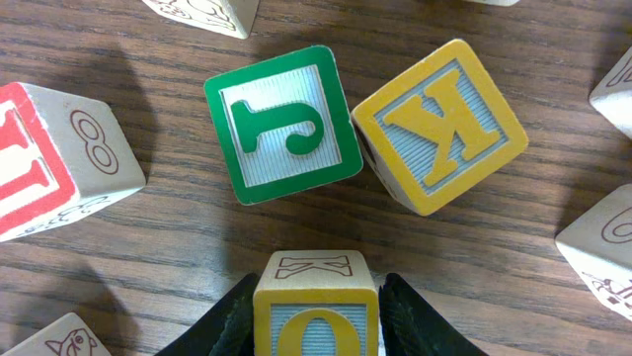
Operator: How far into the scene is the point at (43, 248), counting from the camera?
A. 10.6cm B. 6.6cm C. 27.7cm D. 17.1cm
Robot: A. 10.6cm
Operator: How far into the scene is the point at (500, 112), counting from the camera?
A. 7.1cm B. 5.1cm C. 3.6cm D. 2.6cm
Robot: A. 7.1cm
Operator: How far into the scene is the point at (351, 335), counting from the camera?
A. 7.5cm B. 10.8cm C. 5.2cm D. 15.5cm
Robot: A. 7.5cm
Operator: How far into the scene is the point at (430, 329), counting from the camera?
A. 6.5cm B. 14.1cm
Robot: A. 6.5cm
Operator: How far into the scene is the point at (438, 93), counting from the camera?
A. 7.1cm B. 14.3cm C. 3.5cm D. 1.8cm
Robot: A. 7.1cm
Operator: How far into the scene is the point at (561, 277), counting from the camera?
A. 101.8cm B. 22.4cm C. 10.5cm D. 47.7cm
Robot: C. 10.5cm
